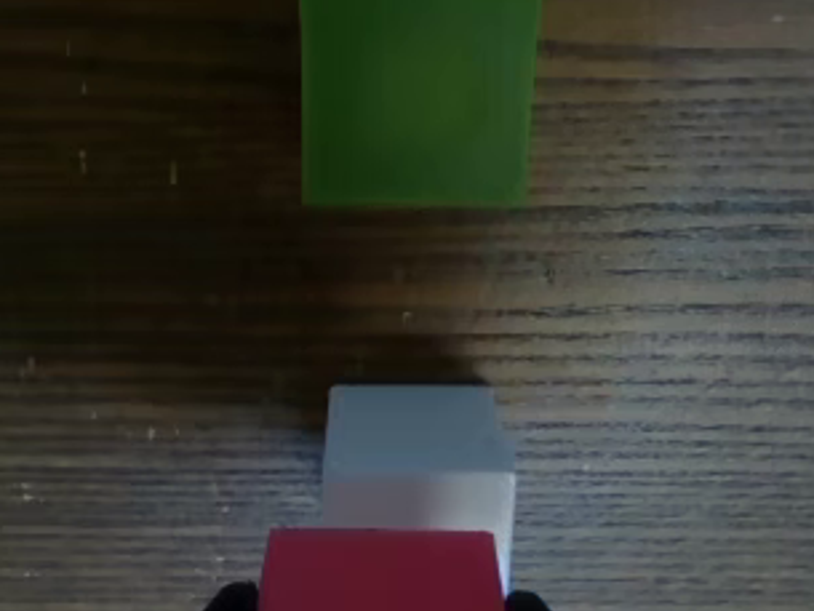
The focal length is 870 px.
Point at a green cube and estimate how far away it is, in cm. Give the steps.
Location: (420, 30)
Edges: (302, 84), (532, 84)
Span in the image = 532 - 302 = 230 px
Physical span ≈ 2.6 cm
Depth = focal length × physical span / span in the image = 870 × 2.6 / 230 = 9.8 cm
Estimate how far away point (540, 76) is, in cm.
12.0
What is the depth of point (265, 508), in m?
0.147
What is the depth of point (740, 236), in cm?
12.9
